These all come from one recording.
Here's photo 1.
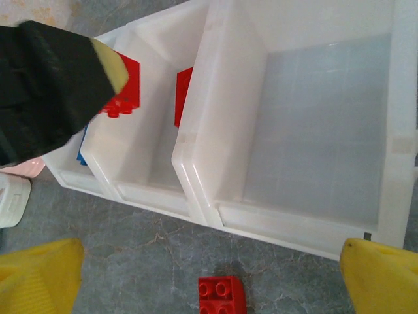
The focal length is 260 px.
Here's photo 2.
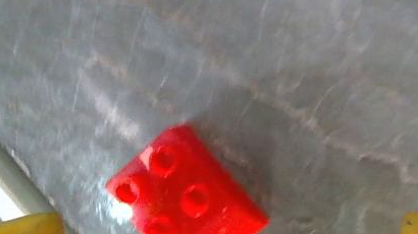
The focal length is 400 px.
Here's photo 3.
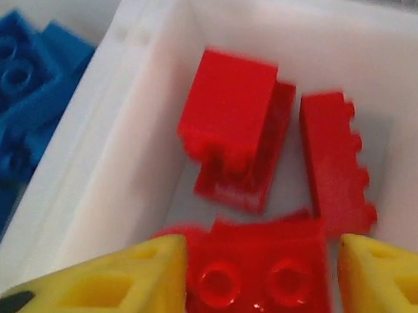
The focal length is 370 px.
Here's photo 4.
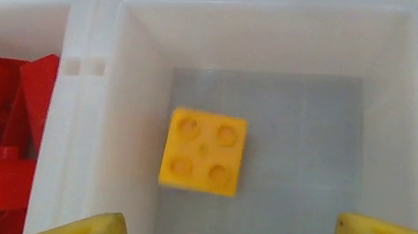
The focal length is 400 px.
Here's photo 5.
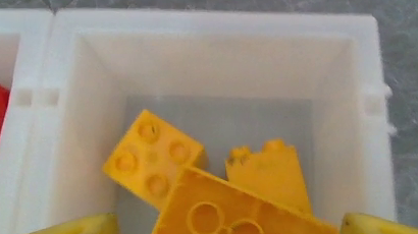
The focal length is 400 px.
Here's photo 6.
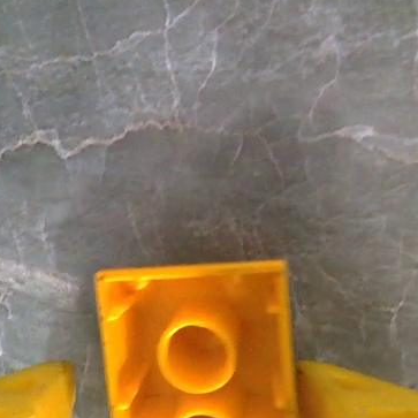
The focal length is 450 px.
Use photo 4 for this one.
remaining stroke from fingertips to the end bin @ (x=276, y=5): 0.069 m
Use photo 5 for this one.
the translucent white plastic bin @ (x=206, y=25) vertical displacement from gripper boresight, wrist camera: up by 0.027 m
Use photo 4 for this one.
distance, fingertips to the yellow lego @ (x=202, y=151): 0.070 m
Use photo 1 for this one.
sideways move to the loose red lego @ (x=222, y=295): right by 0.008 m
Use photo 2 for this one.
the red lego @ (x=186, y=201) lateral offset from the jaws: left by 0.014 m
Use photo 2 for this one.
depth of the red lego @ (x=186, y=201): 0.127 m
